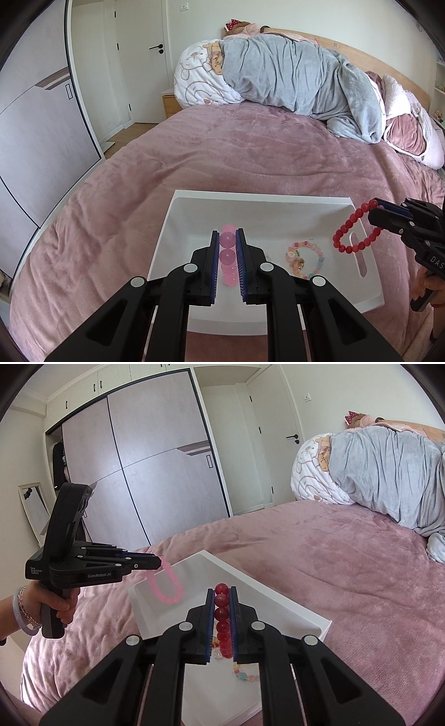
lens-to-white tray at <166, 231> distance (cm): 21
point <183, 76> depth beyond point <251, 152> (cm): 20
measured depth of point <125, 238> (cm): 28
